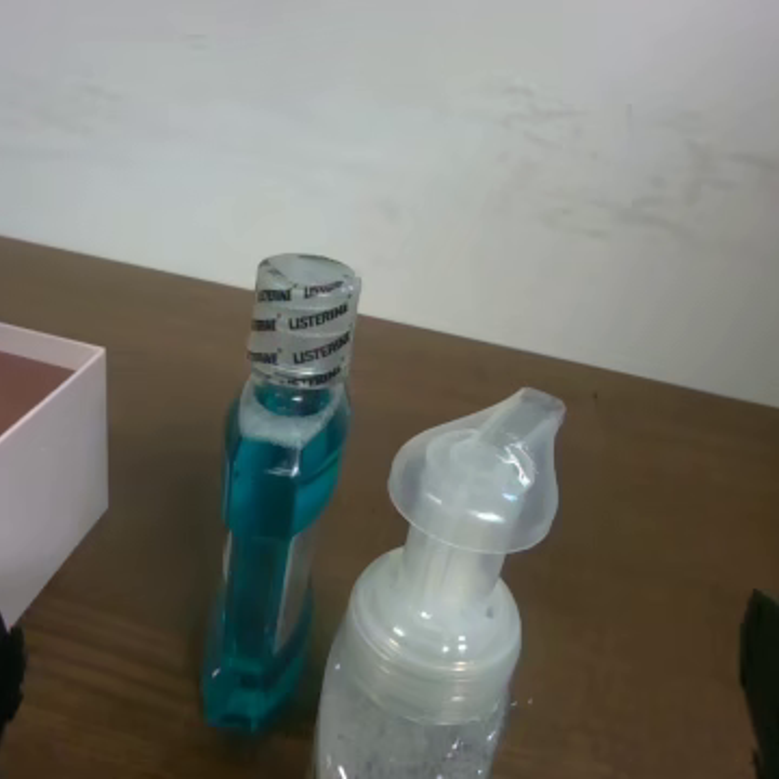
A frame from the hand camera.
Input: Give me the range from the camera to the mouthwash bottle near <291, 412>.
A. 20.9 centimetres
B. 33.9 centimetres
Output: A
Input: how wide the mouthwash bottle near <291, 412> is (cm)?
Output: 3.2 centimetres
